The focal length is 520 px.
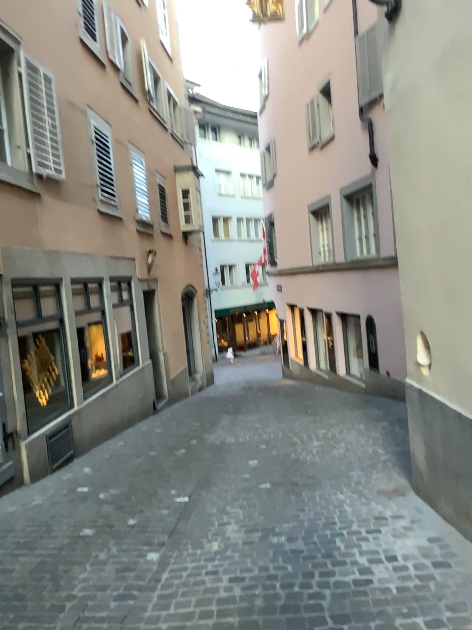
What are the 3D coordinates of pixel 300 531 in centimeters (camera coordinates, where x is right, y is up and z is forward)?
(45, -154, 357)

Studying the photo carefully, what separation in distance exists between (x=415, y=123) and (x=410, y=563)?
8.56ft

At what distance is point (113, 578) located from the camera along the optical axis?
10.3 ft

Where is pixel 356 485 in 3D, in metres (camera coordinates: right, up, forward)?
(1.05, -1.53, 4.49)

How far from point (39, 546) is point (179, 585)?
1.30m

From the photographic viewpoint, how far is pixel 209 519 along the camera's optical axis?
4.04 metres

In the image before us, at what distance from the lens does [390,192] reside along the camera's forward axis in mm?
3928

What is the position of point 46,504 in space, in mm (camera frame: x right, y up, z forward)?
(-1700, -1772, 4688)

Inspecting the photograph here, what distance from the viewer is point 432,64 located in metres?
2.94

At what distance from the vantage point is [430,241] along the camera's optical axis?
3.28 metres

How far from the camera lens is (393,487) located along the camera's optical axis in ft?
14.2

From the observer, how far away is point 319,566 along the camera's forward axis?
9.88 ft

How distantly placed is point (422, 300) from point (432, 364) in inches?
17.8

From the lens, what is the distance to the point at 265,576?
296 cm

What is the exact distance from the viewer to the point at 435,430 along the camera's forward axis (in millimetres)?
3484
